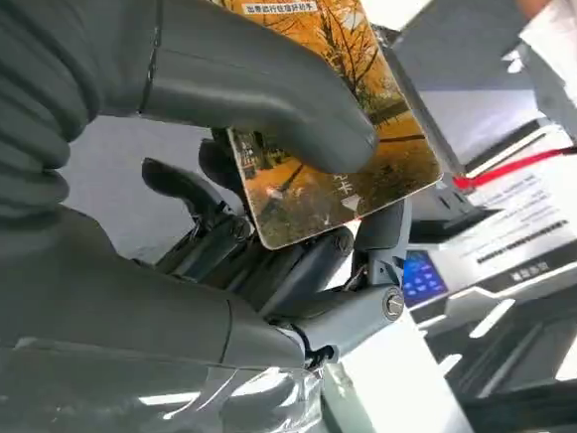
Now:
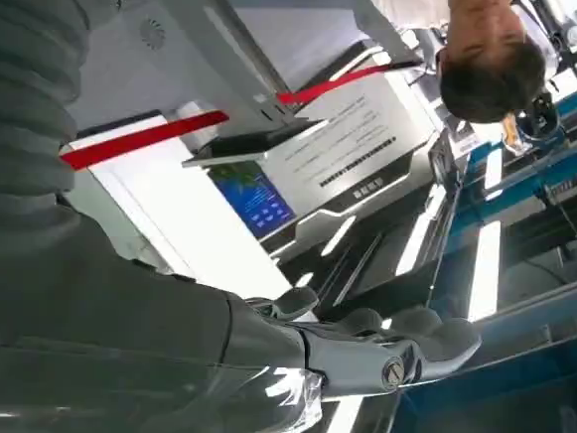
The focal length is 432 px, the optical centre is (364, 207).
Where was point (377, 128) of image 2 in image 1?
[546, 209]
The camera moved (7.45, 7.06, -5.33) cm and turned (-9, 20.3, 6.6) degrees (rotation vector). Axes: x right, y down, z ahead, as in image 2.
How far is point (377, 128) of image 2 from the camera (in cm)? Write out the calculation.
Same point in image 1: (546, 209)
Lens distortion: small
Corrected for the turn = (546, 209) rotated by (9, -20.3, -6.6) degrees = (380, 131)
Disparity in x = 380 - 377 = 3 px, too small to triangulate
Depth by eye ≈ 825.5 cm
